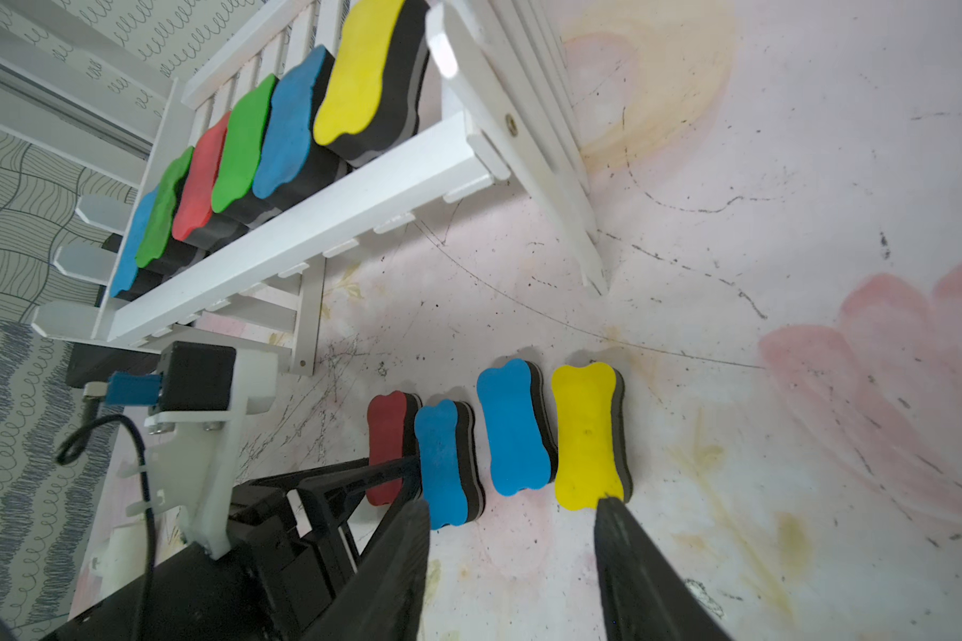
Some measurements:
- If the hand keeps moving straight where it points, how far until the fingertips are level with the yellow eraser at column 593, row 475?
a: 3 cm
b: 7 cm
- b
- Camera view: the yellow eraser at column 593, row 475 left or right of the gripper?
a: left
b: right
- b
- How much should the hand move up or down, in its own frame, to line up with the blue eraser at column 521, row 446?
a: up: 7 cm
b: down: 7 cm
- b
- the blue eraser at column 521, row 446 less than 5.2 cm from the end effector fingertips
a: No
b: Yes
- a
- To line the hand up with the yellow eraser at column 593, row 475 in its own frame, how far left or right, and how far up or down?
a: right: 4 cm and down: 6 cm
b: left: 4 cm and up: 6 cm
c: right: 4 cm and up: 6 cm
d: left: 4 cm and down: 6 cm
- a
